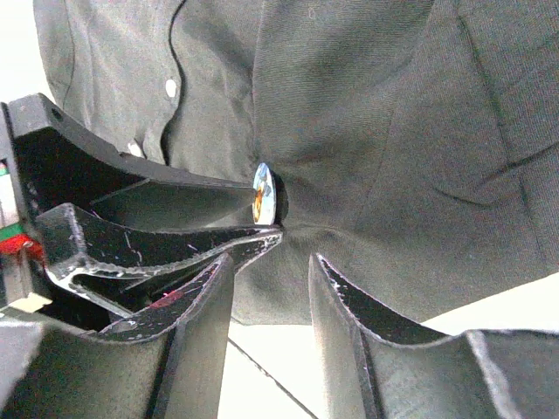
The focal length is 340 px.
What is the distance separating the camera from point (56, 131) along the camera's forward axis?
0.379 ft

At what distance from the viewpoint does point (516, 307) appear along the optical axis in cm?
13.3

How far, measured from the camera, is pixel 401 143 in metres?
0.13

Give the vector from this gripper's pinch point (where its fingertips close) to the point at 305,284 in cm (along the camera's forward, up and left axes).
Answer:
(3.5, -1.8, -1.8)

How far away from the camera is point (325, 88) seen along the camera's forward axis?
137 mm

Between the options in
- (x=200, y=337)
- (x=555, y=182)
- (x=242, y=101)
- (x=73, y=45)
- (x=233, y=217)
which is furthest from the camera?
(x=73, y=45)

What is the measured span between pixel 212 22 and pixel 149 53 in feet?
0.26

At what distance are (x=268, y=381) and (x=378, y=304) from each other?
197 millimetres

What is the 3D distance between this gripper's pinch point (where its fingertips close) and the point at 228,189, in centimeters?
5.3

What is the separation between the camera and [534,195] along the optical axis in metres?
0.11

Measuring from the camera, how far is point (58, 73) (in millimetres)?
372

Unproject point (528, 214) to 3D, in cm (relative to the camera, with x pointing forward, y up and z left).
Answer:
(11.0, -0.1, -8.1)

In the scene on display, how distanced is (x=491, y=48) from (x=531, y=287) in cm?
8.5

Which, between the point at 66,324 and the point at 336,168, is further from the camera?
the point at 336,168

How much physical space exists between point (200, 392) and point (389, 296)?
0.10m

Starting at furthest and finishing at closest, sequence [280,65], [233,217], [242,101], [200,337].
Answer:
[233,217] → [242,101] → [280,65] → [200,337]

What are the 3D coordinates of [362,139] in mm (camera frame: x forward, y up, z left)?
(132, 28, -32)

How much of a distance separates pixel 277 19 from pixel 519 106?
0.313ft

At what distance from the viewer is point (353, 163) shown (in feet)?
0.47

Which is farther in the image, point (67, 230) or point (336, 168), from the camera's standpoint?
point (336, 168)

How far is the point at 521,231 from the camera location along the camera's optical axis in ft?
0.37

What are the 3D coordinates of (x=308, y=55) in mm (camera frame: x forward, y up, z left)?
(139, 64, -12)

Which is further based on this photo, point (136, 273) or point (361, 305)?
point (136, 273)

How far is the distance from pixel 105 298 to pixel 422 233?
0.12m

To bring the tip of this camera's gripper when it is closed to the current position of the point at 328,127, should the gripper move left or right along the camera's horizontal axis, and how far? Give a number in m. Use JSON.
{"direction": "right", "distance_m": 0.023}

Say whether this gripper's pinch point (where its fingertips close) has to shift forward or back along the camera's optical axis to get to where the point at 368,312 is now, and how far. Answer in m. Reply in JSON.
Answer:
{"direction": "back", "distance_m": 0.064}

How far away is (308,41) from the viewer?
13.7 cm
